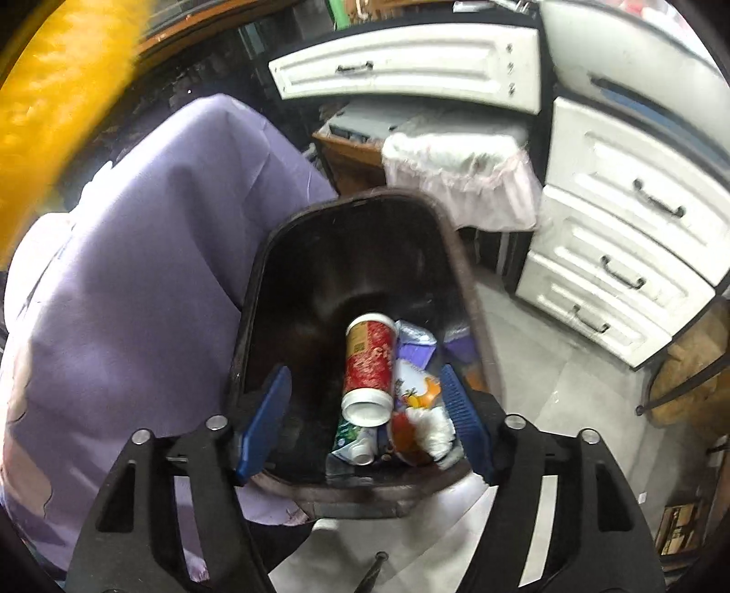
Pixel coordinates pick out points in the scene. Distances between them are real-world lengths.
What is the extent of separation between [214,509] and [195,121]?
24.6cm

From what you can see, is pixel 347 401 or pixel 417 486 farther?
pixel 347 401

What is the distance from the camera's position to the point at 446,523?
472mm

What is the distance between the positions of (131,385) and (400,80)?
0.62 m

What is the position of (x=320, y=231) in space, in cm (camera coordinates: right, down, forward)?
(-5.5, -7.9, 34.0)

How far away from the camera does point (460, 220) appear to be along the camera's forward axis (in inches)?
23.16

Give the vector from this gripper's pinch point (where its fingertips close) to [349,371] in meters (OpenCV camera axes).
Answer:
(-0.023, 0.067, 0.244)

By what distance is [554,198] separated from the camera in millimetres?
406

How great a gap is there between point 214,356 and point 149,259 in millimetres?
97

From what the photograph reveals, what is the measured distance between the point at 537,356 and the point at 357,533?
2.113 ft

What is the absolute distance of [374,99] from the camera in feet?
2.50

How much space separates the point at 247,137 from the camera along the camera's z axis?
0.24 metres

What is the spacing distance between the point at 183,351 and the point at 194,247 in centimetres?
7.2

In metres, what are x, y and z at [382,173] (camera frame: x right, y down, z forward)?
(0.047, -0.341, 0.735)

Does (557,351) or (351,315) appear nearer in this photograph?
(351,315)

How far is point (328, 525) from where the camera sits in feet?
1.70

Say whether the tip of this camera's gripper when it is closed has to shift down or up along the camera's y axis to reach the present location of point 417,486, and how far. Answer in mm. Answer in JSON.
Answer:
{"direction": "down", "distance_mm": 79}

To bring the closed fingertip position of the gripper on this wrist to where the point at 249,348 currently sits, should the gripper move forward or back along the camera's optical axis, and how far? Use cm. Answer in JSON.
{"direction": "forward", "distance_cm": 10.5}

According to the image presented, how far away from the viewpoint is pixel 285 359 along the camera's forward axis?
307mm

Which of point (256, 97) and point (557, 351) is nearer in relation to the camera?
point (557, 351)

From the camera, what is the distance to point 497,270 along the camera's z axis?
30.87 inches

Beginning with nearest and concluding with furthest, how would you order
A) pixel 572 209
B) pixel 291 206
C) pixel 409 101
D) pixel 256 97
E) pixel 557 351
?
1. pixel 291 206
2. pixel 572 209
3. pixel 557 351
4. pixel 409 101
5. pixel 256 97

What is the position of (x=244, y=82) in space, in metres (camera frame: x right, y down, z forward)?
(-0.664, -1.171, 1.105)

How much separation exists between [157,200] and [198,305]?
3.17 inches

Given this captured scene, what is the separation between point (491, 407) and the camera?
0.08m

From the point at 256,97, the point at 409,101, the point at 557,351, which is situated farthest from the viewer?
the point at 256,97

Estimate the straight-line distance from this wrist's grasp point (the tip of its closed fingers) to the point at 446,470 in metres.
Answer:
0.09
